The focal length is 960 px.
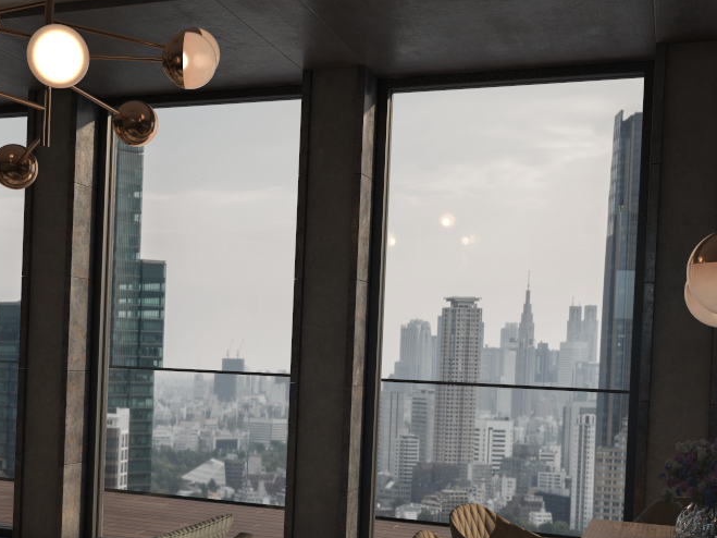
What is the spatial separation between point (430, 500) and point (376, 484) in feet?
1.09

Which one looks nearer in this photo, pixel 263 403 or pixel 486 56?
pixel 486 56

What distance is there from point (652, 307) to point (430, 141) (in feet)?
5.28

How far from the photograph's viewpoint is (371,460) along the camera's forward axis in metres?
5.59

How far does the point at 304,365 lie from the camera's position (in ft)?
18.2

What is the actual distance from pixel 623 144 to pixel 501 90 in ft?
2.46

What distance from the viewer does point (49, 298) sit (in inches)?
241

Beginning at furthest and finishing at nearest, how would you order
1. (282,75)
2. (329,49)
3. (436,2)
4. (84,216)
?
1. (84,216)
2. (282,75)
3. (329,49)
4. (436,2)

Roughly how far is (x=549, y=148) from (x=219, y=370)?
7.80ft

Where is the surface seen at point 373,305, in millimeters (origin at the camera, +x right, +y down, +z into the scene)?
(88, 217, 5679)

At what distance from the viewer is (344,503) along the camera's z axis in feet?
17.5

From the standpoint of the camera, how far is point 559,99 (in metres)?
5.51

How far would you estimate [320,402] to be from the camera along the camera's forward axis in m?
5.48

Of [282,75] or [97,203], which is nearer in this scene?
[282,75]

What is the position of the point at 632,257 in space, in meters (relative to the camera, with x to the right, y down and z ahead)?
(1.47, -0.05, 5.30)

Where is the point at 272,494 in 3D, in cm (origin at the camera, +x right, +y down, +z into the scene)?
(-53, 139, 580)

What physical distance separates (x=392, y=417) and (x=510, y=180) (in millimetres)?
1512

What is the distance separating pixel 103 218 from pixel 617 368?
3366 mm

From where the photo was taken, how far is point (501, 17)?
4790 millimetres

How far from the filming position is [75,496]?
6.05 metres

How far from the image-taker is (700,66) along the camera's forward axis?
505 cm

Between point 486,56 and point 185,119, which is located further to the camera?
point 185,119

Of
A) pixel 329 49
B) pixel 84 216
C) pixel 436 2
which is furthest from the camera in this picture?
pixel 84 216
